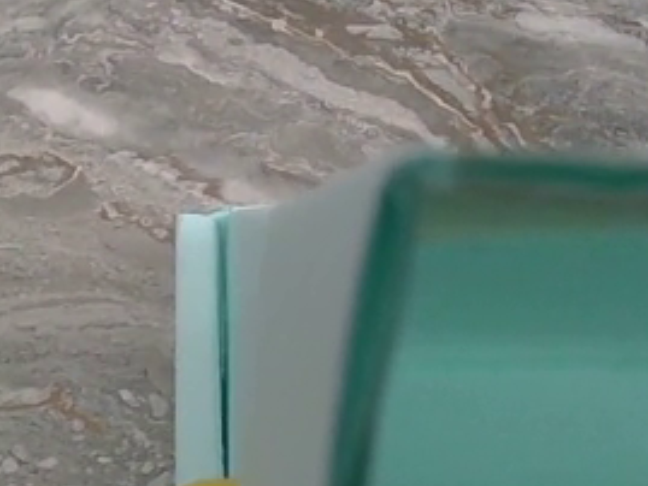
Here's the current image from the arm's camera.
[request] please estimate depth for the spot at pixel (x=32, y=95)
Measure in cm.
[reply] 24.5 cm
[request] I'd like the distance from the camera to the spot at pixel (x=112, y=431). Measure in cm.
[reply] 17.6 cm
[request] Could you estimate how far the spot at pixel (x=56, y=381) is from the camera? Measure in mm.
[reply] 182 mm
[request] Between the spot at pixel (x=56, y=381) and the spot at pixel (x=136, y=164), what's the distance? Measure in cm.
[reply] 6.6 cm
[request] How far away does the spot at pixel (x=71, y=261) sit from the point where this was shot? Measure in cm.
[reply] 20.4 cm
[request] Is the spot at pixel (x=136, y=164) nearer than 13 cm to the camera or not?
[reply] No
